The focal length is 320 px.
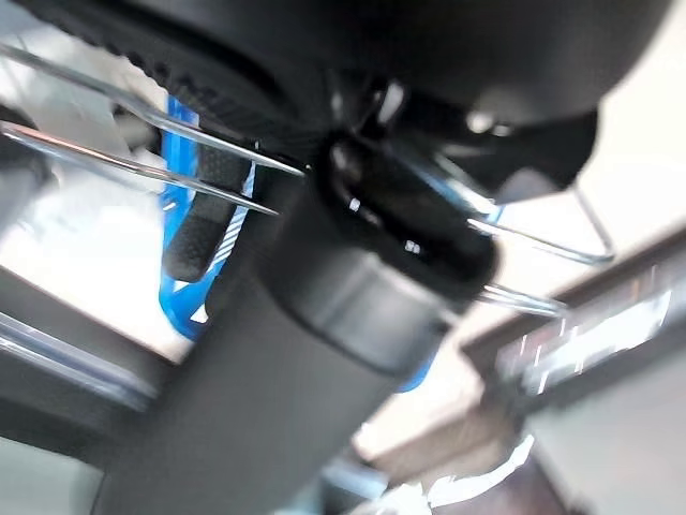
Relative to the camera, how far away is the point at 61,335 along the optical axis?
57.3 centimetres

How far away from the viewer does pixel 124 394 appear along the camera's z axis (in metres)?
0.61

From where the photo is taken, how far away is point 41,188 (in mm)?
479

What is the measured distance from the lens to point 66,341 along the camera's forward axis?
22.64 inches

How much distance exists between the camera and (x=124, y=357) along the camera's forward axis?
64.1 centimetres

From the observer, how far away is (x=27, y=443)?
2.012 feet

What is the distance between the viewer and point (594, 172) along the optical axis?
65.8 cm

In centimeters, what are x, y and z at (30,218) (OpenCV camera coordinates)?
(-50.1, -8.6, 50.4)

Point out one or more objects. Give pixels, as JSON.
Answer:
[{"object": "wire handles", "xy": [135, 167]}]

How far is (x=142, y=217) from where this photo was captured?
0.54 meters
